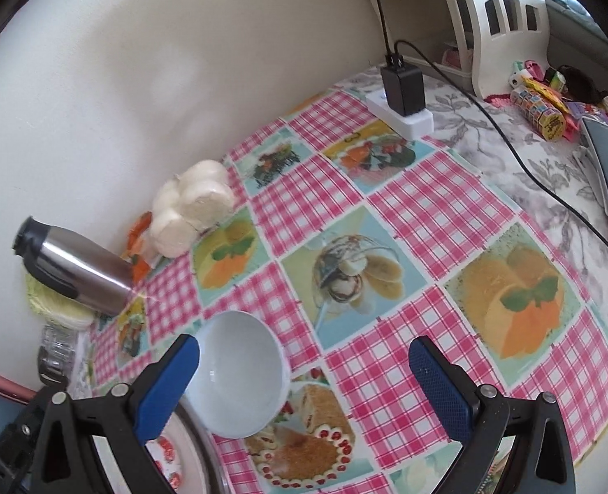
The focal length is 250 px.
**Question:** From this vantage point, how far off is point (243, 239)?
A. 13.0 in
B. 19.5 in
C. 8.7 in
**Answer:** A

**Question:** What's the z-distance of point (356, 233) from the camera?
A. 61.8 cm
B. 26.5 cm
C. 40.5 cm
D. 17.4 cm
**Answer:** B

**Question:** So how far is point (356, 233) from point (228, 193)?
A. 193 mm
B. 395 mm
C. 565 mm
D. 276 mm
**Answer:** A

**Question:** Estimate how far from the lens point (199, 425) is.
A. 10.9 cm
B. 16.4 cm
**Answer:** B

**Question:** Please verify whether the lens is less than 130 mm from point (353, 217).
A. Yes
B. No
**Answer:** B

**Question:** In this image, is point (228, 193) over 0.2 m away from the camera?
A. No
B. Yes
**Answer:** B

